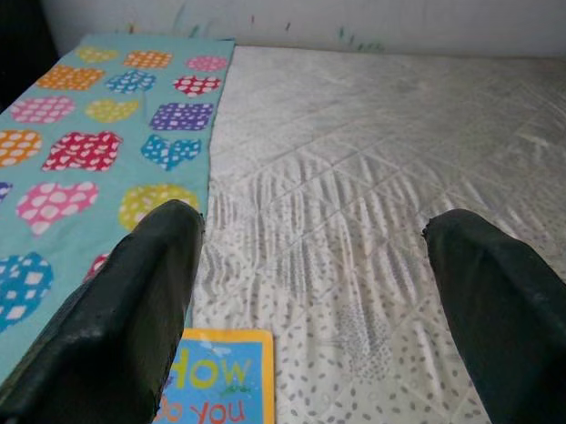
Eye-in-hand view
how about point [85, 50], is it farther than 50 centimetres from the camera Yes
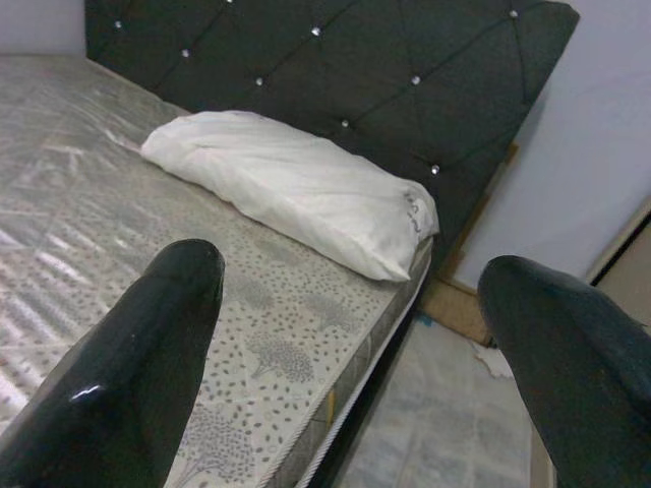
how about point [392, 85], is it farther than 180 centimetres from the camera No
